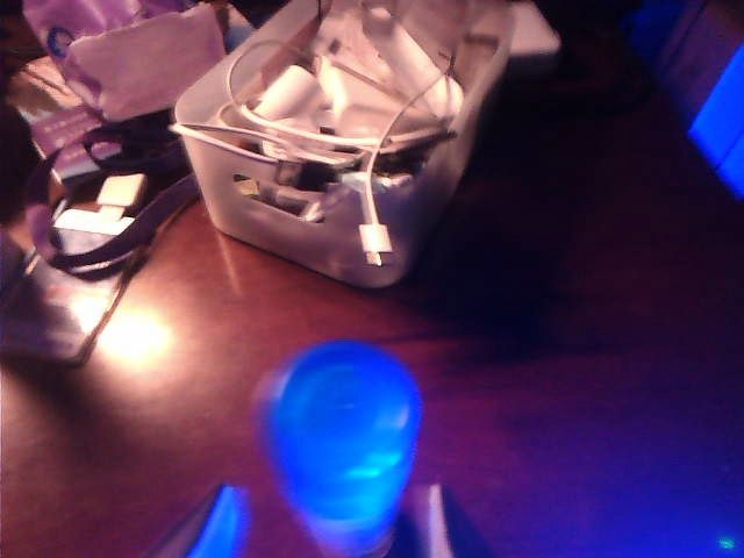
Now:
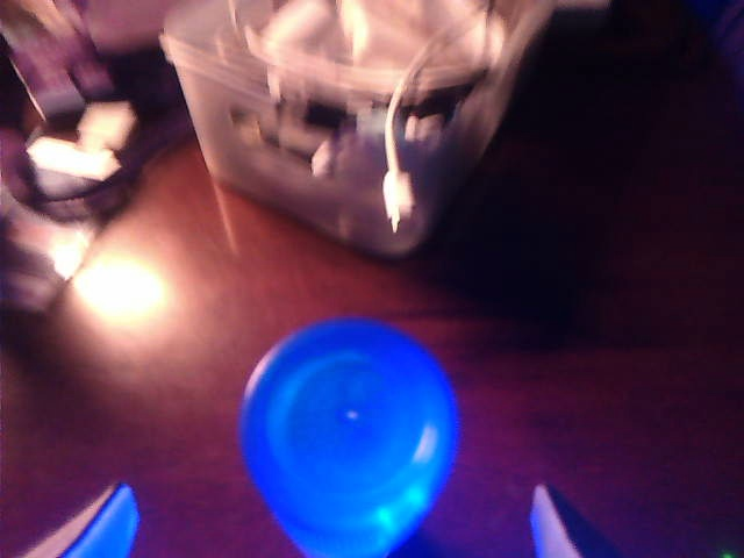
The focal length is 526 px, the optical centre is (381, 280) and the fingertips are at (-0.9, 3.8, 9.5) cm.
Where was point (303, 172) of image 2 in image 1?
[298, 224]
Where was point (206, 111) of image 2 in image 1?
[211, 177]
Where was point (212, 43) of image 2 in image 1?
[214, 122]
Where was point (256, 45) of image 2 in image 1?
[252, 123]
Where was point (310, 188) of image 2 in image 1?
[304, 237]
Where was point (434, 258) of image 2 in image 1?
[415, 288]
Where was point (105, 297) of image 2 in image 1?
[131, 343]
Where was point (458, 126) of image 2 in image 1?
[425, 179]
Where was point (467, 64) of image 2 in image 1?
[429, 129]
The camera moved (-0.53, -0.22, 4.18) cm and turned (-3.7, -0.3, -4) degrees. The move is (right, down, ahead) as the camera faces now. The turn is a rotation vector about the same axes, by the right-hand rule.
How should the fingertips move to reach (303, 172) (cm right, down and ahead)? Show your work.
Same point in image 1: (298, 224)
Lens distortion: small, but the parallax is too slight for a reliable depth
Estimated depth ≈ 26.5 cm
Right of the camera = (x - centre x) × depth / focal length = (303 - 381) × 26.5 / 526 = -3.9 cm
Down from the camera = (y - centre y) × depth / focal length = (172 - 280) × 26.5 / 526 = -5.4 cm
Offset = (right, down, depth) - fingertips = (-3.9, -5.4, 26.5) - (-0.9, 3.8, 9.5) = (-3.0, -9.2, 17.0) cm
Would closing now pinch that exact spot? no
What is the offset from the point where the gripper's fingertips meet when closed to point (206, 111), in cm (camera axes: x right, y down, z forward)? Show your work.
Same point in image 1: (211, 177)
Lens distortion: small
With the camera's turn undone = (211, 177) rotated by (3.7, 0.3, 4) degrees = (220, 130)
Parallax in y = 130 - 111 = 19 px
Pixels from centre = 130 - 280 = -150 px
Depth = (focal length × move down - pixels from centre × move ahead) / parallax = (526 × (-0.22) - (-150) × 4.18) / 19 = (-115.72 - (-627)) / 19 = 511.28 / 19 = 26.9 cm
Right of the camera = (x - centre x) × depth / focal length = (206 - 381) × 26.9 / 526 = -8.9 cm
Down from the camera = (y - centre y) × depth / focal length = (111 - 280) × 26.9 / 526 = -8.6 cm
Offset = (right, down, depth) - fingertips = (-8.9, -8.6, 26.9) - (-0.9, 3.8, 9.5) = (-8.0, -12.4, 17.4) cm
Would closing now pinch that exact spot? no
